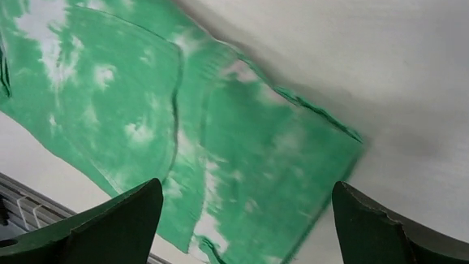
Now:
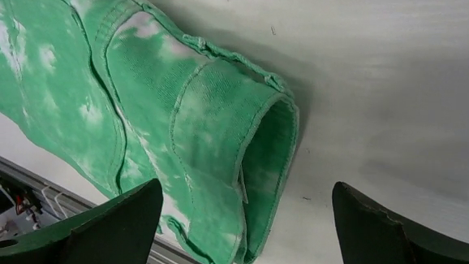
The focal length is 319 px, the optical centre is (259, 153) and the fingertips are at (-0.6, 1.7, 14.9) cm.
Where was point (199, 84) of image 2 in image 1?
[298, 128]
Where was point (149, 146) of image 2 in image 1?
[217, 171]
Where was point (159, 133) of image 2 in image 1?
[242, 161]
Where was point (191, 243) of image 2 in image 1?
[225, 263]
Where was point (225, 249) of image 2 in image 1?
out of view
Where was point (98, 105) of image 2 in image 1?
[153, 127]
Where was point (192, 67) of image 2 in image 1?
[289, 113]
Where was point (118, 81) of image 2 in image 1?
[217, 114]
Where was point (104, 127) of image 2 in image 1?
[151, 147]
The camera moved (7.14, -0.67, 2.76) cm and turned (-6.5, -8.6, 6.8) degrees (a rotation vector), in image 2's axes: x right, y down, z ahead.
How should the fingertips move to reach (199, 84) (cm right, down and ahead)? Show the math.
Match in image 1: (298, 128)
Lens distortion: small
With the camera's turn undone = (298, 128) rotated by (6.5, 8.6, -6.8) degrees = (343, 82)
Disparity in x = 343 - 199 = 144 px
Pixels from centre = 343 - 259 = 84 px
Depth = (focal length · move right - pixels from centre · move ahead) / disparity = (319 · 7.14 - 84 · 2.76) / 144 = (2277.66 - 231.84) / 144 = 2045.82 / 144 = 14.2 cm
Right of the camera = (x - centre x) · depth / focal length = (199 - 259) · 14.2 / 319 = -2.7 cm
Down from the camera = (y - centre y) · depth / focal length = (84 - 153) · 14.2 / 319 = -3.1 cm
From the fingertips = (right, down, depth) - fingertips = (-2.7, -3.1, 14.2) - (-0.6, 1.7, 14.9) = (-2.1, -4.8, -0.7) cm
Would closing now pinch that exact spot? no
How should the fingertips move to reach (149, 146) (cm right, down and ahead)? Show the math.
Match in image 1: (217, 171)
Lens distortion: small
With the camera's turn undone = (217, 171) rotated by (6.5, 8.6, -6.8) degrees = (265, 137)
Disparity in x = 265 - 149 = 116 px
Pixels from centre = 265 - 259 = 6 px
Depth = (focal length · move right - pixels from centre · move ahead) / disparity = (319 · 7.14 - 6 · 2.76) / 116 = (2277.66 - 16.56) / 116 = 2261.1 / 116 = 19.5 cm
Right of the camera = (x - centre x) · depth / focal length = (149 - 259) · 19.5 / 319 = -6.7 cm
Down from the camera = (y - centre y) · depth / focal length = (146 - 153) · 19.5 / 319 = -0.4 cm
From the fingertips = (right, down, depth) - fingertips = (-6.7, -0.4, 19.5) - (-0.6, 1.7, 14.9) = (-6.1, -2.1, 4.6) cm
Would closing now pinch that exact spot? no
